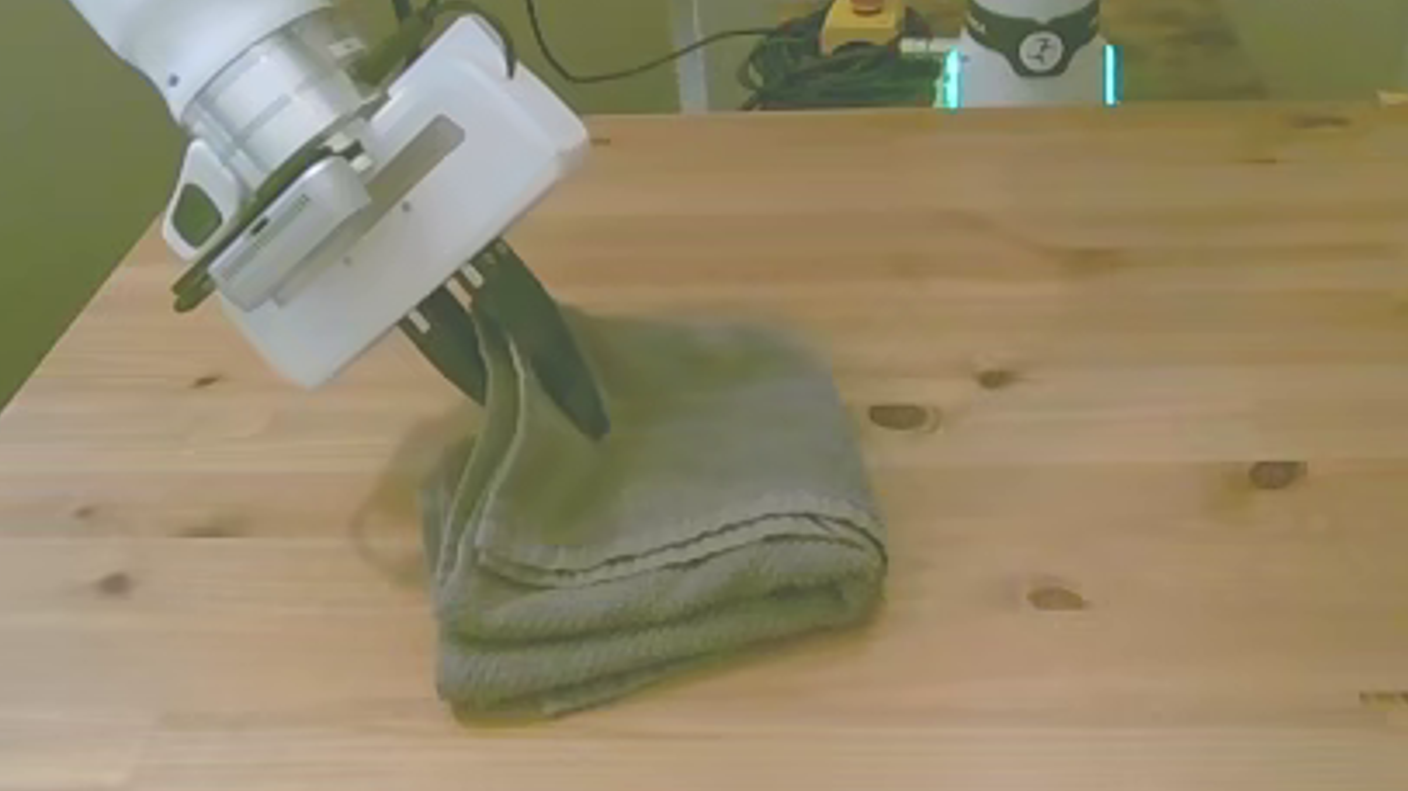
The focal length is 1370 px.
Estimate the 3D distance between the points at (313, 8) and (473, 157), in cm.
10.1
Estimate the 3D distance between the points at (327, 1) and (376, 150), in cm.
7.4
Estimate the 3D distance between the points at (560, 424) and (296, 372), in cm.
12.7
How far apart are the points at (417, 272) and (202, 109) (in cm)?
11.2
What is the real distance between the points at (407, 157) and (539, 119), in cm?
6.5
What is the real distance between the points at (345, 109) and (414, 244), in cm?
6.6
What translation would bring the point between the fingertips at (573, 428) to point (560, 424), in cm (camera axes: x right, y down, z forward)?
-0.8, 0.0, 0.7
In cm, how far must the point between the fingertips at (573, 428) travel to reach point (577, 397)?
2.2
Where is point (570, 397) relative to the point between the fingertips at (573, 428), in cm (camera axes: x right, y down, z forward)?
0.2, -1.7, -1.8
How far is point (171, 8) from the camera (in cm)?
57.2
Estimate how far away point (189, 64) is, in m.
0.575
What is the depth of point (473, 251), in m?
0.608
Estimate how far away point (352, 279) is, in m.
0.621
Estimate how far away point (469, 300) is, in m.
0.617
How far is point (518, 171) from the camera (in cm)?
57.9
